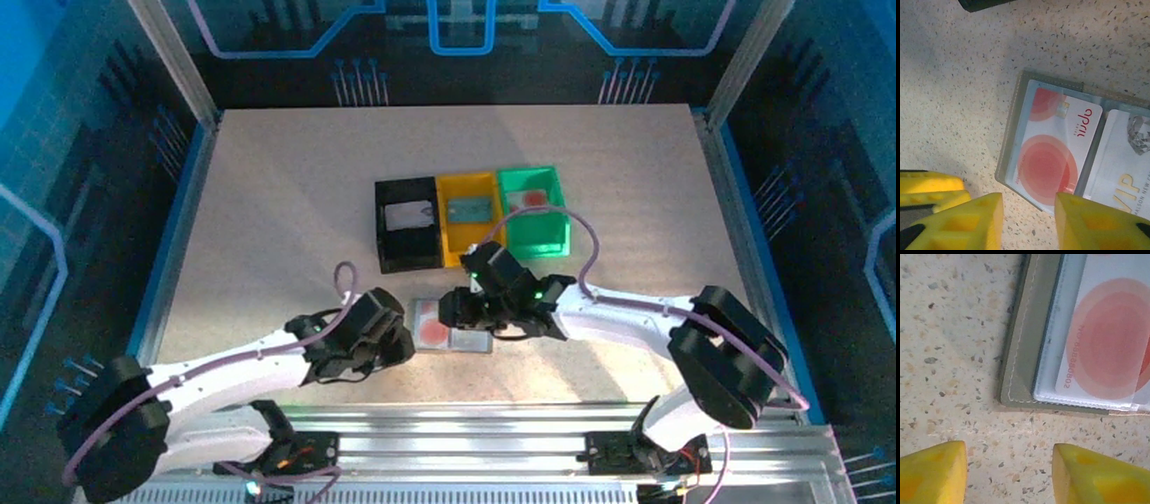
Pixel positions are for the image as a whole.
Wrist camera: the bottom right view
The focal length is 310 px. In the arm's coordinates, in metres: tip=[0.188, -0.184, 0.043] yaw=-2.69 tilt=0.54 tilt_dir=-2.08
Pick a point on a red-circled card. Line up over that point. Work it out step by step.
Red-circled card: at (1122, 328)
Spot straight below the gripper: (972, 418)
Gap right in the image ≈ 0.066 m
Gap up in the image ≈ 0.035 m
Image right, in the arm's axes = (cos(yaw), sin(yaw)) = (cos(-2.69), sin(-2.69)) = (-0.900, -0.436)
Image up, in the arm's axes = (-sin(yaw), cos(yaw)) = (0.436, -0.900)
Move = gap right × image right + gap up × image up = 0.066 × (-0.900, -0.436) + 0.035 × (0.436, -0.900) = (-0.044, -0.060) m
New position = tip + move = (0.188, -0.184) + (-0.044, -0.060) = (0.144, -0.244) m
Distance to move = √((-0.044)² + (-0.060)²) = 0.074 m
Lined up before the move (within 0.02 m)? 0.074 ≥ 0.02, so no
